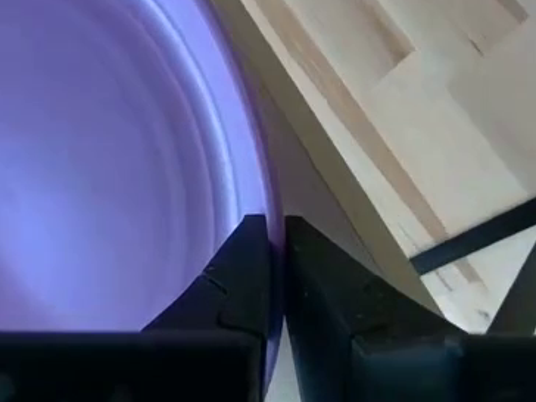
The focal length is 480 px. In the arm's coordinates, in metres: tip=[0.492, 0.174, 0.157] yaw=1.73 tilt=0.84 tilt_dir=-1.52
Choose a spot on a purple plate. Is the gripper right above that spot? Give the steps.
Purple plate: at (15, 156)
Spot straight below the gripper: (524, 134)
Gap right in the image: about -0.092 m
Gap up in the image: about 0.006 m (as if seen from straight overhead; perspective puts the point's pixel below the landing spot)
Image right, in the arm's axes = (cos(yaw), sin(yaw)) = (cos(1.73), sin(1.73)) = (-0.159, 0.987)
Image up, in the arm's axes = (-sin(yaw), cos(yaw)) = (-0.987, -0.159)
Move = gap right * image right + gap up * image up = -0.092 * (-0.159, 0.987) + 0.006 * (-0.987, -0.159) = (0.009, -0.092) m
Goal = tip + move = (0.492, 0.174) + (0.009, -0.092) = (0.501, 0.082) m
Length of the move = sqrt(0.009^2 + (-0.092)^2) = 0.092 m
Lined up (within 0.02 m)? 0.092 >= 0.02, so no
